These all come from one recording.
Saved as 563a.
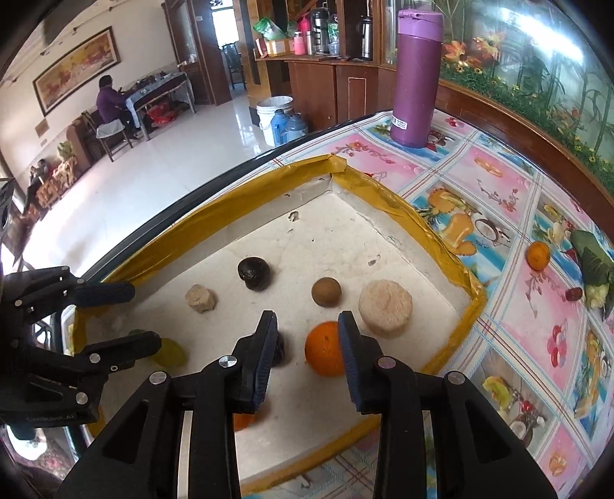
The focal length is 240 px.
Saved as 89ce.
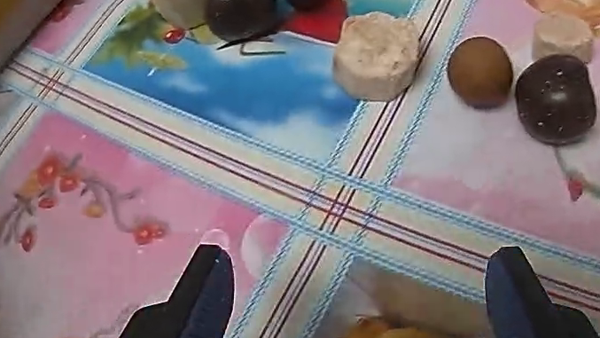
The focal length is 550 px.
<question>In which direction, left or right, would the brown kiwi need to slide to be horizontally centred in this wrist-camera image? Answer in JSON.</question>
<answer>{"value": "left"}</answer>
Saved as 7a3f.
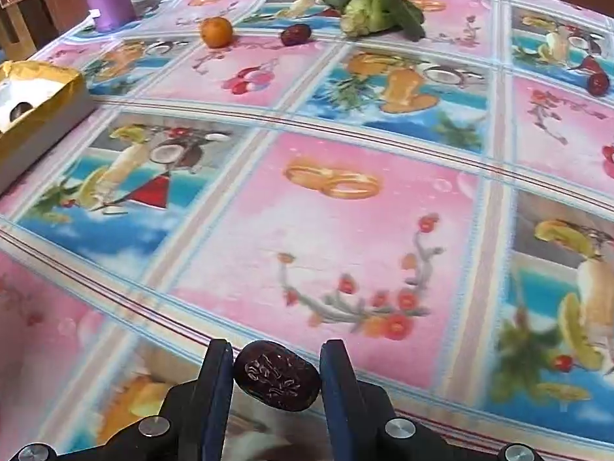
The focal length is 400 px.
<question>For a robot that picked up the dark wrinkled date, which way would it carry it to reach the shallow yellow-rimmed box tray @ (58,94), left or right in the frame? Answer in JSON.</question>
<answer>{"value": "left"}</answer>
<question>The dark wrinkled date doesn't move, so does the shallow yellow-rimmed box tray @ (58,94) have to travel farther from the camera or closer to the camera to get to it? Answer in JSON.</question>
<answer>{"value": "closer"}</answer>
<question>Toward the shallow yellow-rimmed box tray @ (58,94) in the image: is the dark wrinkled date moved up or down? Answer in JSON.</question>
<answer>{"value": "up"}</answer>
